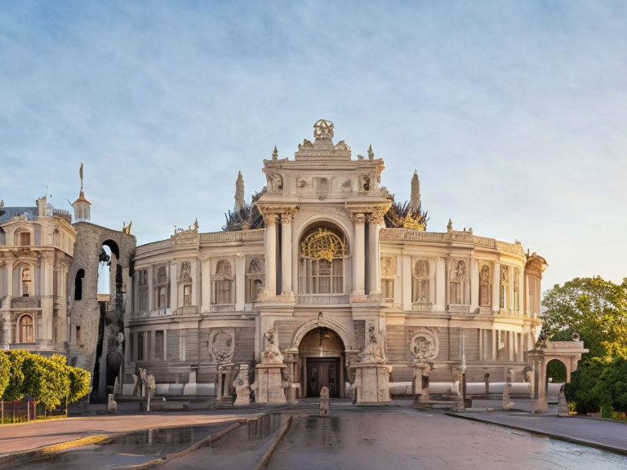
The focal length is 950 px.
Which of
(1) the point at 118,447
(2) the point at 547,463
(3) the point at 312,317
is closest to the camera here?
(2) the point at 547,463

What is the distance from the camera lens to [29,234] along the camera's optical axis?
78.4 m

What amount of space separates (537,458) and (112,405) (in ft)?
132

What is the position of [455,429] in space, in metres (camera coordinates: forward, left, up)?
(41.76, -6.30, -8.61)

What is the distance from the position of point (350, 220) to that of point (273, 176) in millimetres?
6986

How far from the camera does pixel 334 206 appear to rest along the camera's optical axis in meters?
74.0

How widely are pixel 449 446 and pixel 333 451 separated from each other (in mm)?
4305

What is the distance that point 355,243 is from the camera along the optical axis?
240 ft

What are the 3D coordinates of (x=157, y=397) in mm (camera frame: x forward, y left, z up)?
(78521, 12843, -13456)

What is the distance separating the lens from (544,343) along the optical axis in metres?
58.8

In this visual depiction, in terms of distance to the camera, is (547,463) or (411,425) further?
(411,425)

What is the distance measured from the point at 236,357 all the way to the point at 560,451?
1998 inches

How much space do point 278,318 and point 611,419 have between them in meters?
29.1

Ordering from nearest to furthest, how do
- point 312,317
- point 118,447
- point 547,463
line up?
point 547,463
point 118,447
point 312,317

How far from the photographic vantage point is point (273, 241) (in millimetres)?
73575

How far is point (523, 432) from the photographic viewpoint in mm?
40080

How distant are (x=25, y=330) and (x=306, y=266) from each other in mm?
23472

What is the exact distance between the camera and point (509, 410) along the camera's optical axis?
197 ft

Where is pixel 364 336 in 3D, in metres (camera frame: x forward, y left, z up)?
(70.69, -3.81, -7.59)

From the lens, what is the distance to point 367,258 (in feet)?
241

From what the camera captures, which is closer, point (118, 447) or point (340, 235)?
point (118, 447)

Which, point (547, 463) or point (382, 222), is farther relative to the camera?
point (382, 222)

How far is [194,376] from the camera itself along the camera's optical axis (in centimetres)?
7996
